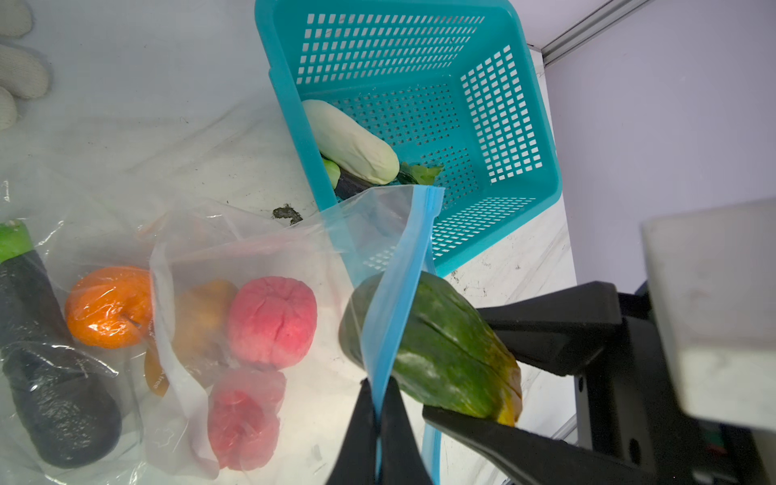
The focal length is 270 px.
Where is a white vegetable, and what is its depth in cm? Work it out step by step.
Position in the image: (348, 145)
Opposite edges: (333, 161), (359, 125)
Size in pixels = √((359 - 333)² + (161 - 125)²) = 44 px
Actual size ≈ 4.6 cm
Depth = focal length · actual size / size in pixels = 270 · 4.6 / 44 = 28.2 cm
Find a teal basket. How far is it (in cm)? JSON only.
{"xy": [427, 71], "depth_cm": 40.4}
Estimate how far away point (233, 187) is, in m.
0.28
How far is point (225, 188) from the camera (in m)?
0.27
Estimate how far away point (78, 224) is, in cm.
21.9
